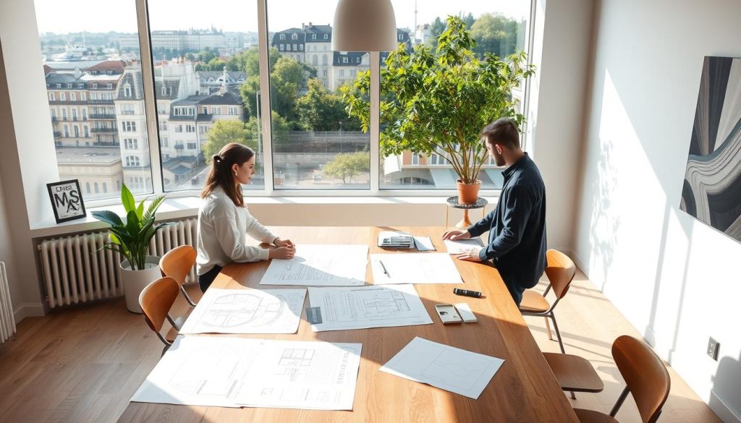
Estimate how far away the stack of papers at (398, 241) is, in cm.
329.1
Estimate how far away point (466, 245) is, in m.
3.28
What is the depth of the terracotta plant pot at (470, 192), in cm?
447.7
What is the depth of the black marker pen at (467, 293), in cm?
261.1
